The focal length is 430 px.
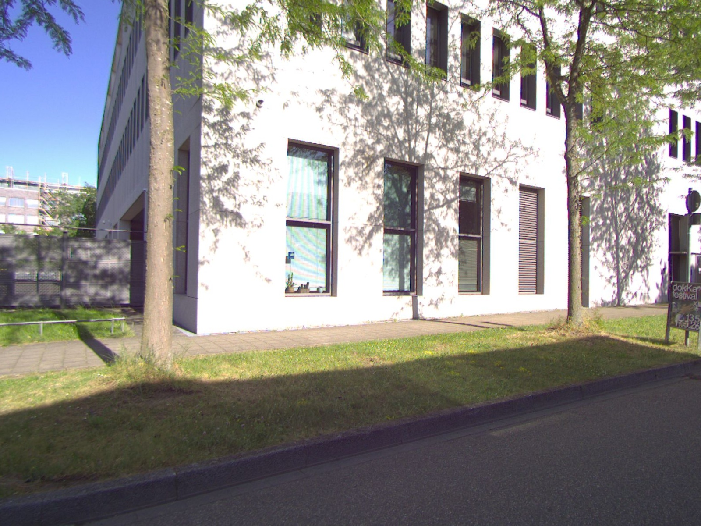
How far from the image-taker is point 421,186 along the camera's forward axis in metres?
13.1

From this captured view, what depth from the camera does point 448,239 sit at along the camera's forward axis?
13.7m

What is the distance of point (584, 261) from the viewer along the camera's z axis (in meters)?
18.1

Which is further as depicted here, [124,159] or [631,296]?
[124,159]

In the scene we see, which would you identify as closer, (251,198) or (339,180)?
(251,198)

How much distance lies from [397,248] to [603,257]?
421 inches

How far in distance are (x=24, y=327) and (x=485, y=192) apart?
1328cm

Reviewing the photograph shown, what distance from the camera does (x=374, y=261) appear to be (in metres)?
12.1

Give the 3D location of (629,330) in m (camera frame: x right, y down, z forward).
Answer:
(6.31, 1.47, 10.00)

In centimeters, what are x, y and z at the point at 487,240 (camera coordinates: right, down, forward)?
(460, -72, 1476)

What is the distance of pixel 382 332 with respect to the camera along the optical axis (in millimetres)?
9032

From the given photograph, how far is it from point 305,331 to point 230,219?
9.97ft

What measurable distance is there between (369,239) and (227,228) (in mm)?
4015

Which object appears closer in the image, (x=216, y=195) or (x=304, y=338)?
(x=304, y=338)

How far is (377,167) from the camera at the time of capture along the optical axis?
12.2 meters

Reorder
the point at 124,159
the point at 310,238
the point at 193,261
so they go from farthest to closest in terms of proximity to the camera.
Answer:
the point at 310,238 > the point at 124,159 > the point at 193,261

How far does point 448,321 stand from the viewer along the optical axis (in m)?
10.9

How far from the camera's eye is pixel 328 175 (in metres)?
11.6

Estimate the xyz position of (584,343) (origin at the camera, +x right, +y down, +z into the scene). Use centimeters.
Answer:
(425, 142, 801)

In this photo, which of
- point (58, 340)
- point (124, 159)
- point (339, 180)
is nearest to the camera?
point (58, 340)

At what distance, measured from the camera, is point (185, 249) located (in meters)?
10.2

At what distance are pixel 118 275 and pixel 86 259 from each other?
3.41ft

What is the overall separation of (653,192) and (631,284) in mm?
4588
